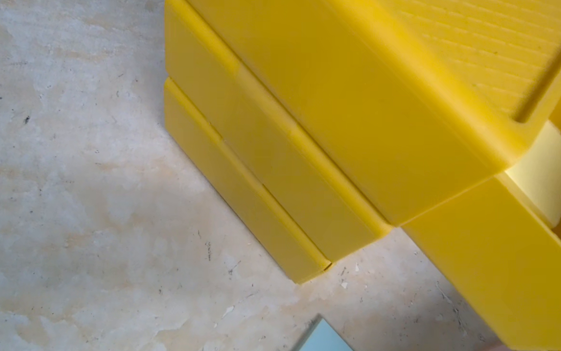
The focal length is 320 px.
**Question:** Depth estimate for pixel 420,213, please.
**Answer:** It's 165 mm away.

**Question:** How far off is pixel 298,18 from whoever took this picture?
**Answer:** Looks like 152 mm.

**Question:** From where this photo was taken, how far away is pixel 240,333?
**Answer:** Its depth is about 271 mm.

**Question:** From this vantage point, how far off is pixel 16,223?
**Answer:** It's 253 mm away.

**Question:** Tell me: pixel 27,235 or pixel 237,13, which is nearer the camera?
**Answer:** Pixel 237,13, I think.

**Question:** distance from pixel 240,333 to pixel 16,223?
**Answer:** Estimated: 212 mm.

